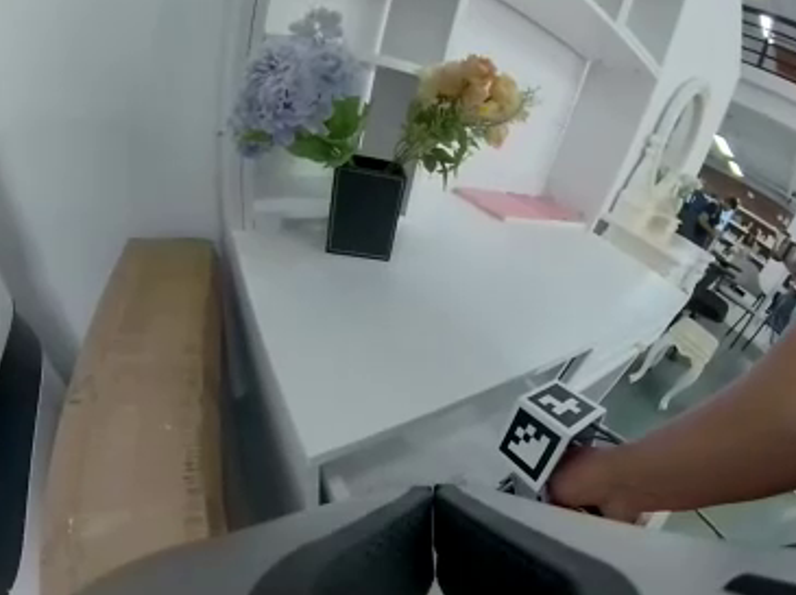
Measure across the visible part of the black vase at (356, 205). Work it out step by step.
Physical size: about 9.0 cm
Opposite edges: (329, 201), (400, 213)
Size in pixels = sqrt((400 - 329)^2 + (213 - 201)^2) = 72 px
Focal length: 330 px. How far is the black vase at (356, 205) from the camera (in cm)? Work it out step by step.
Depth = focal length * physical size / size in pixels = 330 * 9.0 / 72 = 41.2 cm
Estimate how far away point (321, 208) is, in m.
0.508
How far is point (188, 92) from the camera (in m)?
0.394
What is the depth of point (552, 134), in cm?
92.3
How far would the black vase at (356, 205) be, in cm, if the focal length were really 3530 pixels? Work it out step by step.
Depth = focal length * physical size / size in pixels = 3530 * 9.0 / 72 = 441.2 cm
